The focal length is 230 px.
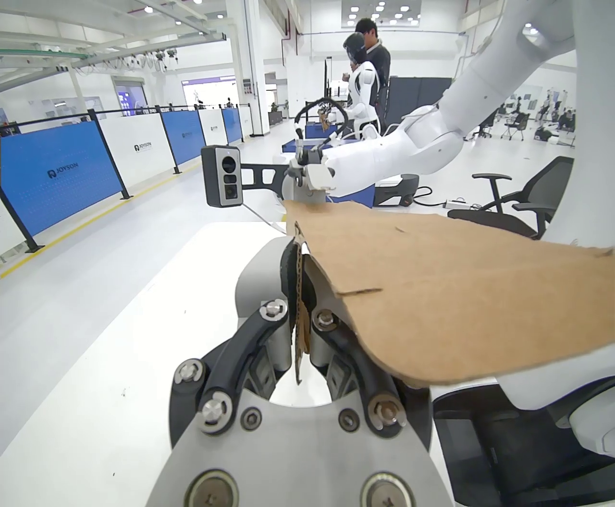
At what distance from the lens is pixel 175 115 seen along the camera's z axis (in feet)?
13.231

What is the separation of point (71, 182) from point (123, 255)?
1.417 m

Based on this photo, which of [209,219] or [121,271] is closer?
[121,271]

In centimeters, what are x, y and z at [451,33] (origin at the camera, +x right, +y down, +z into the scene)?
(391.3, -582.2, 535.4)

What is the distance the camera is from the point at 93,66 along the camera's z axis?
4469 mm

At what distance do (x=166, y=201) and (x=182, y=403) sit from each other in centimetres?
359.2

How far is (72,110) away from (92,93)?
0.681 metres

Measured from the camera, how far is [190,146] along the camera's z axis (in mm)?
4502

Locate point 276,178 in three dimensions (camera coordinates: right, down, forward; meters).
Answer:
(-0.031, -0.114, 0.323)

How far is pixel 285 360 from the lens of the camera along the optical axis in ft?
0.313

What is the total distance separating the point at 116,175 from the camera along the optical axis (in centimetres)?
303.4

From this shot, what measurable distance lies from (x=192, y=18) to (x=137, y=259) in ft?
21.114

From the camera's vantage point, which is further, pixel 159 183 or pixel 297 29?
pixel 297 29

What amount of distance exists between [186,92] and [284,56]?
296.0cm

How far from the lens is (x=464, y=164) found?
392.1 cm

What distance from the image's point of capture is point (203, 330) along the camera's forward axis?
0.442 m

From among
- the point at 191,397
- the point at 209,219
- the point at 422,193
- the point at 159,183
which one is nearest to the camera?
the point at 191,397

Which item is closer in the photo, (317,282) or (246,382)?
(246,382)

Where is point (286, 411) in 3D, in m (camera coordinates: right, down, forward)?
(-0.003, 0.040, 0.060)

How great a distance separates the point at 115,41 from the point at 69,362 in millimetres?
7015

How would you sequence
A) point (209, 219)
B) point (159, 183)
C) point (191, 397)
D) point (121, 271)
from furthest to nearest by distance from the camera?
point (159, 183) > point (209, 219) > point (121, 271) > point (191, 397)

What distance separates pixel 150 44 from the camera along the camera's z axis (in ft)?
16.692

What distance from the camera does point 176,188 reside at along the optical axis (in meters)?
3.515
